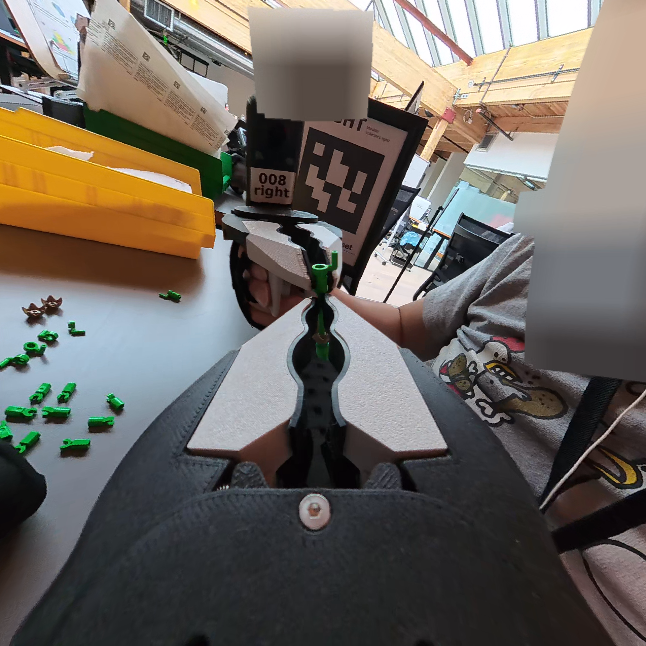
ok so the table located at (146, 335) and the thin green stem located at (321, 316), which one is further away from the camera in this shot The table
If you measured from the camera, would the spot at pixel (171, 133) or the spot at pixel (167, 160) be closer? The spot at pixel (167, 160)
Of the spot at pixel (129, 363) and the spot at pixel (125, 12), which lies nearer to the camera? The spot at pixel (129, 363)
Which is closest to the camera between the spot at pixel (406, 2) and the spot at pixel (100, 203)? The spot at pixel (100, 203)
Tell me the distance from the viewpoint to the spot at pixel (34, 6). 30.7 inches
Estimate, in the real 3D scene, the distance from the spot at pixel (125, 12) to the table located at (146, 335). 23.9 inches
